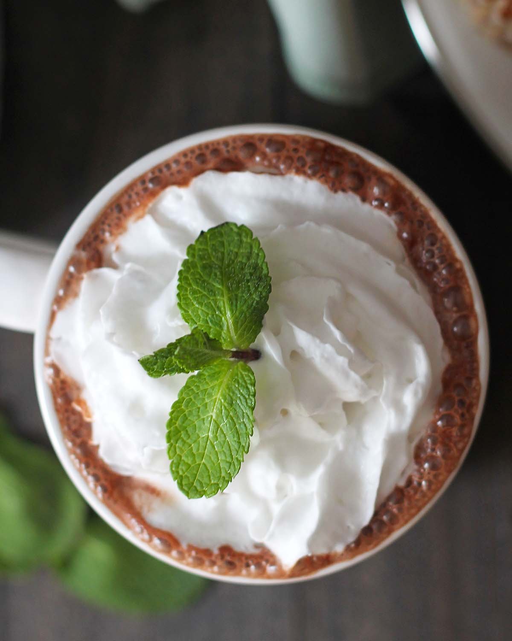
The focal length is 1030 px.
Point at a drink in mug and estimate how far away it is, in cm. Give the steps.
Position in the image: (317, 347)
Opposite edges: (115, 183), (416, 516)
Span in pixels = sqrt((416 - 115)^2 + (516 - 183)^2) = 449 px
Actual span ≈ 8.1 cm
Depth = focal length * actual span / span in pixels = 1030 * 8.1 / 449 = 18.6 cm
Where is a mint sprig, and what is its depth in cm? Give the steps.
Position in the image: (216, 355)
Opposite edges: (196, 497), (229, 222)
Span in pixels = sqrt((229 - 196)^2 + (497 - 222)^2) = 277 px
Actual span ≈ 4.7 cm
Depth = focal length * actual span / span in pixels = 1030 * 4.7 / 277 = 17.5 cm
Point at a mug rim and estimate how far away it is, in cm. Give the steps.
Position in the image: (78, 235)
Opposite edges: (33, 360), (481, 296)
Span in pixels = sqrt((481 - 33)^2 + (360 - 296)^2) = 453 px
Actual span ≈ 8.5 cm
Depth = focal length * actual span / span in pixels = 1030 * 8.5 / 453 = 19.3 cm
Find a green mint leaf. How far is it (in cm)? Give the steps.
Position in the image: (125, 575)
Opposite edges: (70, 557), (196, 598)
Span in pixels = sqrt((196 - 70)^2 + (598 - 557)^2) = 133 px
Actual span ≈ 3.2 cm
Depth = focal length * actual span / span in pixels = 1030 * 3.2 / 133 = 24.8 cm
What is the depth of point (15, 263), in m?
0.195
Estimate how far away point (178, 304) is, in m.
0.174
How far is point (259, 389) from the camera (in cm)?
17.4
